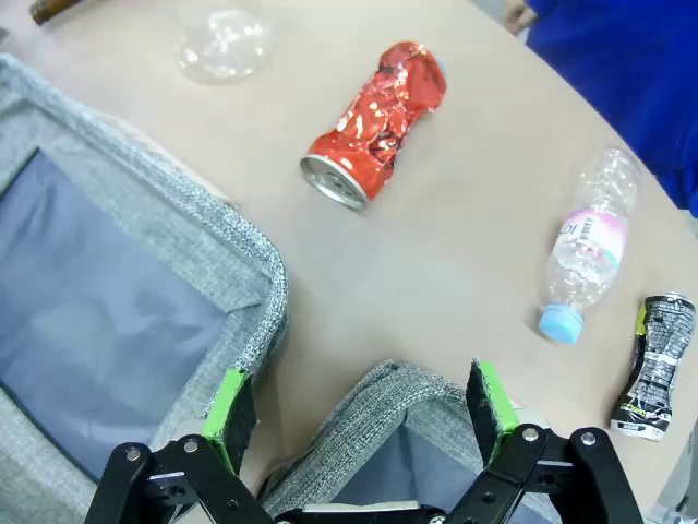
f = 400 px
> How much further from the camera does the table at (x=458, y=263) appear to be than the red can at (x=373, y=122) (millimeters)?
38 millimeters farther.
> Estimate the true distance between pixel (x=352, y=320) and the table at (x=458, y=263). [millimeters]
About 86 millimeters apart.
> distance from camera to the black-and-silver can at (x=654, y=366) (millimeters)?
Maybe 258 millimeters.
> What is the depth value of the blue cap at (x=562, y=323) (millimeters)?
Somewhere near 245 millimeters.
> What's the distance between the blue cap at (x=562, y=323) and the black-and-silver can at (x=654, y=366) (millimeters)?
Roughly 121 millimeters.
> Between pixel (x=525, y=87) and the red can at (x=373, y=122), how far is it (millimeters)?
Just about 175 millimeters.
